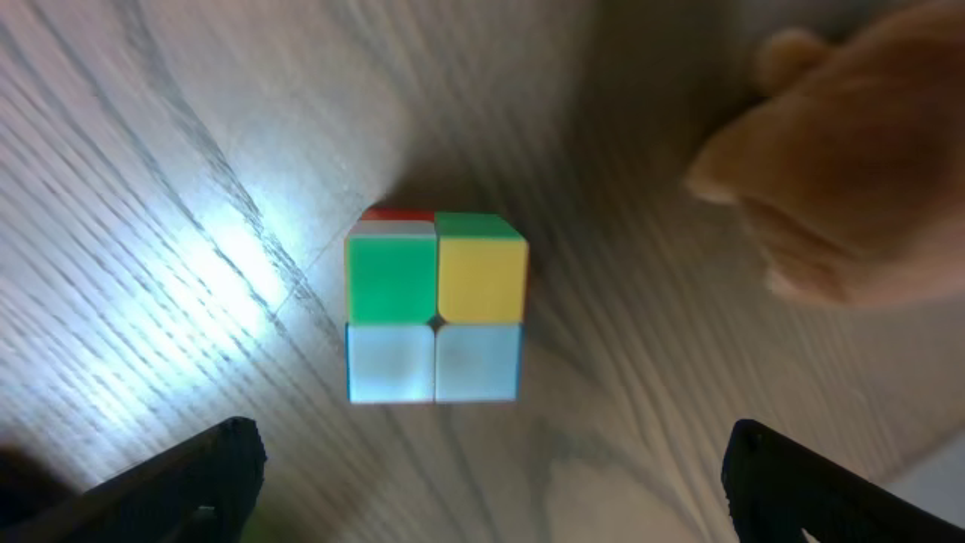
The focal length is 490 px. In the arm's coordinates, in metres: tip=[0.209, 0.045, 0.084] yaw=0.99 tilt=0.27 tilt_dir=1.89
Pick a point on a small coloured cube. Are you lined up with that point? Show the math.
Small coloured cube: pixel (438, 308)
Where the gripper would land: (454, 350)
Error right in the picture ≈ -0.005 m
Error up in the picture ≈ 0.013 m
Picture right, in the arm's axes = (cos(yaw), sin(yaw)) = (cos(0.99), sin(0.99)) = (0.549, 0.836)
Picture up, in the arm's axes = (-sin(yaw), cos(yaw)) = (-0.836, 0.549)
Move = error right × picture right + error up × picture up = -0.005 × (0.549, 0.836) + 0.013 × (-0.836, 0.549) = (-0.014, 0.003) m
Goal = tip + move = (0.209, 0.045) + (-0.014, 0.003) = (0.195, 0.048) m
Length of the move = √((-0.014)² + 0.003²) = 0.014 m
Lined up (within 0.02 m)? 0.014 < 0.02, so yes
